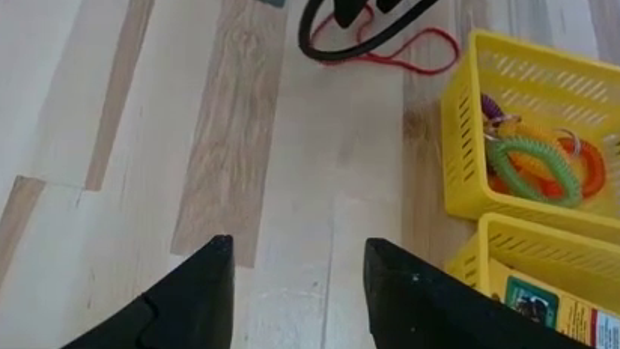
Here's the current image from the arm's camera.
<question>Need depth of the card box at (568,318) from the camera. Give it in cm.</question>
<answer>About 28.5 centimetres from the camera.</answer>
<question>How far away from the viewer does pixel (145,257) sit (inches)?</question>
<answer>9.8 inches, roughly.</answer>
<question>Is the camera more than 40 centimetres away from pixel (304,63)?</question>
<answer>No.</answer>
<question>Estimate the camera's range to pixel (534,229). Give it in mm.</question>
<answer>It's 261 millimetres away.</answer>
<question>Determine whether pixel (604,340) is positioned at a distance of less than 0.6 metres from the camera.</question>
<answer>Yes.</answer>
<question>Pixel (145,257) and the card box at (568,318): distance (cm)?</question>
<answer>Straight line: 23.3 centimetres.</answer>
